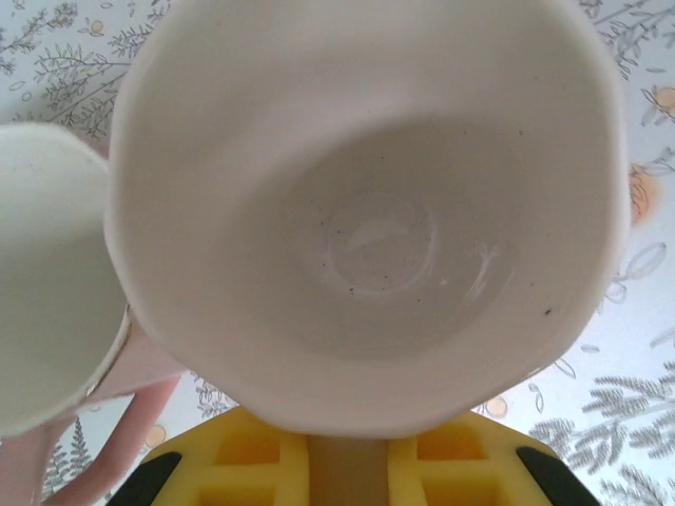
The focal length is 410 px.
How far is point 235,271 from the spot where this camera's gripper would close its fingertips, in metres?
0.041

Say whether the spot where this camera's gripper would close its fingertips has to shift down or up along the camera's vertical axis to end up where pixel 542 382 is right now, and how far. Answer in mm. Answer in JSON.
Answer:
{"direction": "down", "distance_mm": 23}

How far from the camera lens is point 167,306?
70 millimetres

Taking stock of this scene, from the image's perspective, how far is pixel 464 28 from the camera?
0.079m

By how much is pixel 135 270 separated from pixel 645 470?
0.213 metres

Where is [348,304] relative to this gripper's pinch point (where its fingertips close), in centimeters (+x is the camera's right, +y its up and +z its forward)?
(0.1, 1.8, 3.6)

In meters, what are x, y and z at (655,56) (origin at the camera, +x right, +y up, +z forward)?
(0.146, 0.092, 0.189)

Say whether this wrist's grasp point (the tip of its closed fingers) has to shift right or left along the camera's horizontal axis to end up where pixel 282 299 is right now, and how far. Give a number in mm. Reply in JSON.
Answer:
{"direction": "left", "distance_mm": 17}

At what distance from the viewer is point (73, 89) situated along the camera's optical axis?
25.0 cm

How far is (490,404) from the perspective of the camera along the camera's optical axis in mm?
187

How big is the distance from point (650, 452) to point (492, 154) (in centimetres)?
16.3

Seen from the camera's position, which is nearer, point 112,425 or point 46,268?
point 46,268

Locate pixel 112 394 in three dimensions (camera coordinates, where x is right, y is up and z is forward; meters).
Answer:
(-0.065, -0.040, 0.116)

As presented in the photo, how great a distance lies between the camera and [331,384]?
7.4 centimetres

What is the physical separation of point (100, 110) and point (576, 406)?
29.9 cm

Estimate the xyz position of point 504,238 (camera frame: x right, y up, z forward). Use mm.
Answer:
(38, 3, 95)

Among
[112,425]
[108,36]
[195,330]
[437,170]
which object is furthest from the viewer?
[108,36]

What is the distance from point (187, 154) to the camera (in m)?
0.086

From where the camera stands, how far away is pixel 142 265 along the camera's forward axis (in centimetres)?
6.9

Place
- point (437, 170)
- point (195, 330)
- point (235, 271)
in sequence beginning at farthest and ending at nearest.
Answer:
1. point (437, 170)
2. point (235, 271)
3. point (195, 330)

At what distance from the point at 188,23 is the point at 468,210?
80 millimetres

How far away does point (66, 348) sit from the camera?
0.124 m

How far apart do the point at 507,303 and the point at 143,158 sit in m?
0.074

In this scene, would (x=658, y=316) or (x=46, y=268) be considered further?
(x=658, y=316)

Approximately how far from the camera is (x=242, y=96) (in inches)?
3.61

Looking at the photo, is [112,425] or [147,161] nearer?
[147,161]
